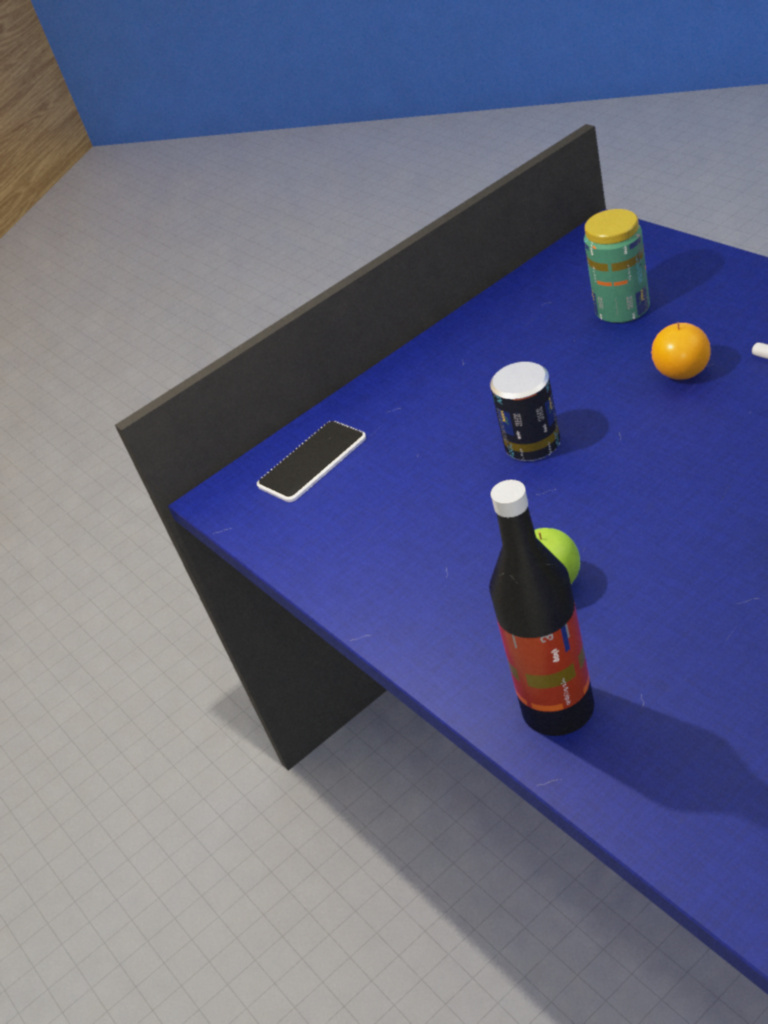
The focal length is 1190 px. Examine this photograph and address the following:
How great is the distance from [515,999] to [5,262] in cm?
306.3

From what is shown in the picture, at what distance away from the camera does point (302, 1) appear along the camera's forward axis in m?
3.833

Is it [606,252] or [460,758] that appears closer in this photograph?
[606,252]

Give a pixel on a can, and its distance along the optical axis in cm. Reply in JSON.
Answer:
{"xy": [525, 411], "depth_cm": 148.1}

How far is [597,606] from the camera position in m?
1.325

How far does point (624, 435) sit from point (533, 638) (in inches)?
19.76

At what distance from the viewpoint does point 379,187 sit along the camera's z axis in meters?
3.655

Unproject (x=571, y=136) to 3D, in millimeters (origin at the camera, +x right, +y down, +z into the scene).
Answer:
(298, -597, 1889)

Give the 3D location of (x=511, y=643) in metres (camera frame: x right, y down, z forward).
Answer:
(0.122, 0.125, 1.134)

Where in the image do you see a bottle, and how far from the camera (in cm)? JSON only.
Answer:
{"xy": [538, 622], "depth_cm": 109.8}

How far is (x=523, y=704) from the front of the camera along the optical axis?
120.1cm

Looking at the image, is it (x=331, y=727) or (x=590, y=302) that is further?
(x=331, y=727)

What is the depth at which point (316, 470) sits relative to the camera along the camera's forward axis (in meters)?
1.621

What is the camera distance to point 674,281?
1766mm

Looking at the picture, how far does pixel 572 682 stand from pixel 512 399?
1.428 feet

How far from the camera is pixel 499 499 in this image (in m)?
1.038

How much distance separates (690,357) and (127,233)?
270.8cm

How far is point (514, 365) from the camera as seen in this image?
1514mm

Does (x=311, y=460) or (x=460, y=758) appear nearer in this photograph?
(x=311, y=460)
